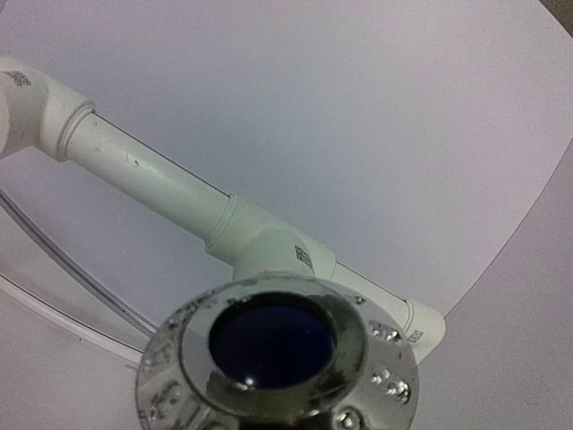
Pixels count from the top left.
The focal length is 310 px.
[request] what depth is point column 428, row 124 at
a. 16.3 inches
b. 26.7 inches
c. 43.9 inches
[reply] a.
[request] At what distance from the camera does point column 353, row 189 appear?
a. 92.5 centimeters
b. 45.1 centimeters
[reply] b.
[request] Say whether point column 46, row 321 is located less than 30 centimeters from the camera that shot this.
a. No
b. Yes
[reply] a.
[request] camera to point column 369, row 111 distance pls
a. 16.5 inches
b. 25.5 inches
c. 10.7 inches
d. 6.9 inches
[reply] a.
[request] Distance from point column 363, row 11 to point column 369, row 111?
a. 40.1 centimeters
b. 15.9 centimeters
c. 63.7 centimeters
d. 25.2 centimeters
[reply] b.
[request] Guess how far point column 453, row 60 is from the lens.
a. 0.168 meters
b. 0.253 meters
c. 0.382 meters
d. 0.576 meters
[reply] c.
